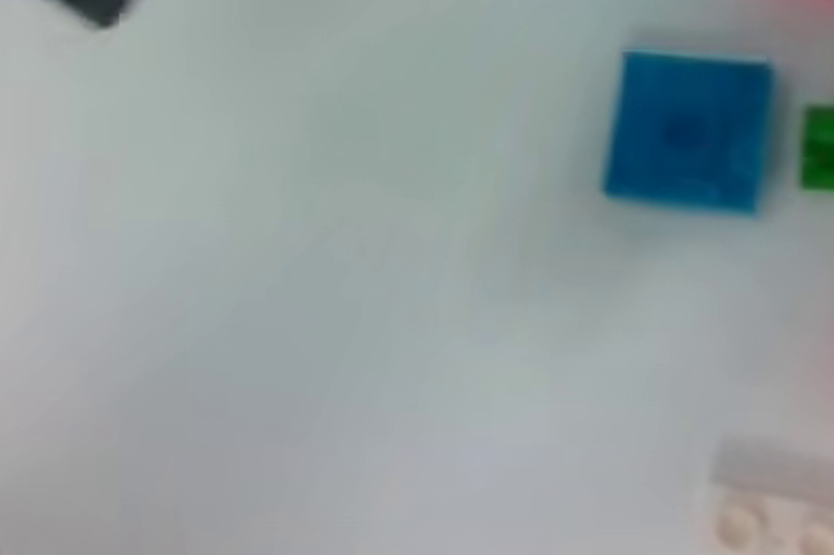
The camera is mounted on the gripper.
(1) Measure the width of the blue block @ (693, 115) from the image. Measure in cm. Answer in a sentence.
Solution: The width of the blue block @ (693, 115) is 3 centimetres.
